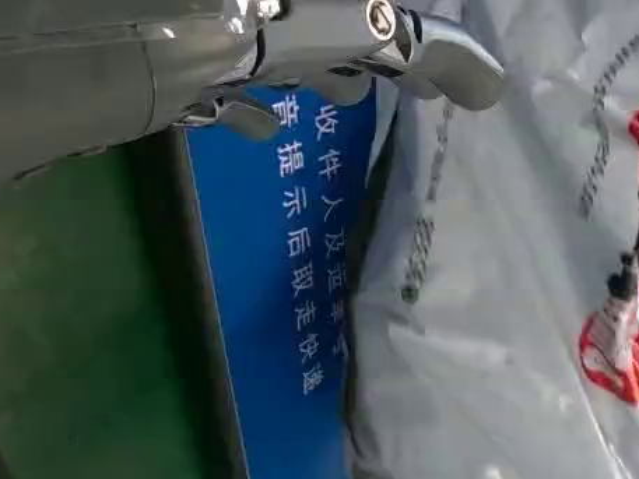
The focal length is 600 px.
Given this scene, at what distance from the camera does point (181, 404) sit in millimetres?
233

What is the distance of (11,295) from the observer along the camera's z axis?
0.576 ft

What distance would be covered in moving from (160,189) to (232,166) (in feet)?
0.09

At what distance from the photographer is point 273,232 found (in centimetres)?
20.1

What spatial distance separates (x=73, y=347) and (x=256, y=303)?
5.9 centimetres

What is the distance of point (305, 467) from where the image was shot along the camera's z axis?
250 millimetres

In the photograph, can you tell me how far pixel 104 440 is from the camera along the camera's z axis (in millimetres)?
212

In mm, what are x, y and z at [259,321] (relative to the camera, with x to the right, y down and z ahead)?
(-20, 28, 207)

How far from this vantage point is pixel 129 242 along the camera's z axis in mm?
198

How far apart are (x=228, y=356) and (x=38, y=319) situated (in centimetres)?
5.9

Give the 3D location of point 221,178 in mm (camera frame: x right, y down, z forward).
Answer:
(-29, -18, 179)

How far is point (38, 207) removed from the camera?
0.17m

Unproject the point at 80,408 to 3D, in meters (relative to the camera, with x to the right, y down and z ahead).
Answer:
(-0.079, 0.056, 0.202)

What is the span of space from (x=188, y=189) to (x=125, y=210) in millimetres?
32

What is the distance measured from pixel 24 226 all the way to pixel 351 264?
11.5 centimetres

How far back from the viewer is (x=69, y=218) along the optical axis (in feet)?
0.59

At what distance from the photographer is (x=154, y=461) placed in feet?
0.76

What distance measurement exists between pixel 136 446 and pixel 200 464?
0.04 metres
